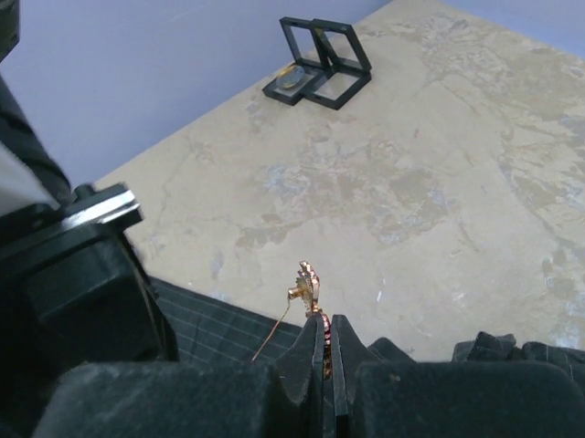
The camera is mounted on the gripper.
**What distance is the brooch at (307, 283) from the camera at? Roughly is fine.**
approx. 0.16 metres

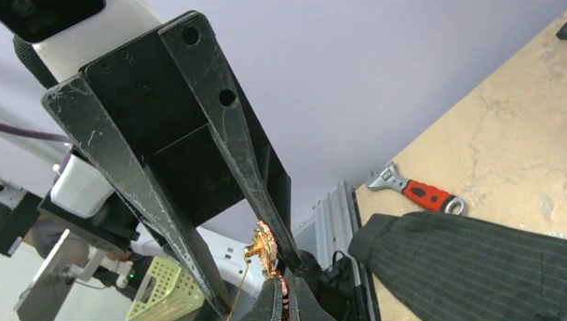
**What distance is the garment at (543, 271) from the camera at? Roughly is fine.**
approx. 0.41 metres

